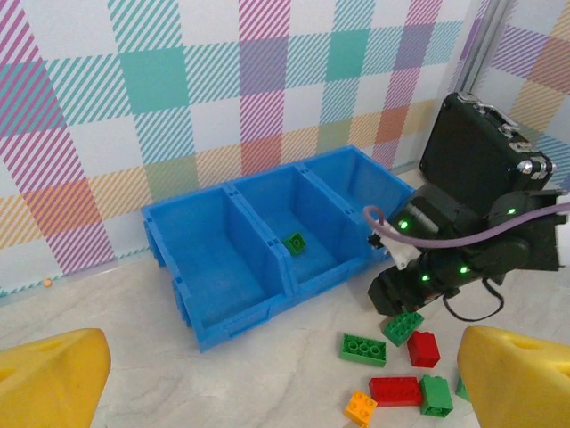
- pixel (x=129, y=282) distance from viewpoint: 0.598 m
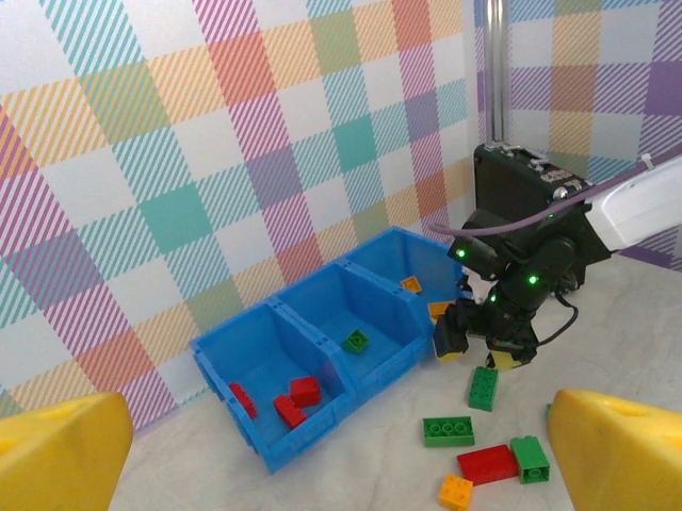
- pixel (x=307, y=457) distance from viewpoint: 0.580 m
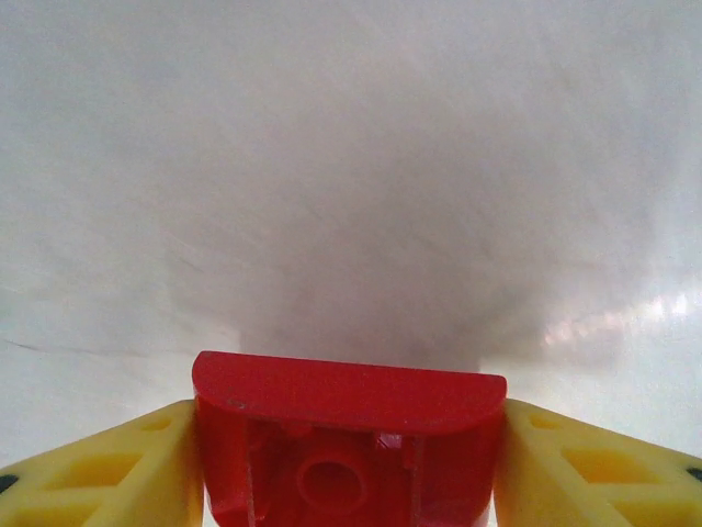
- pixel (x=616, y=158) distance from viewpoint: 0.090 m
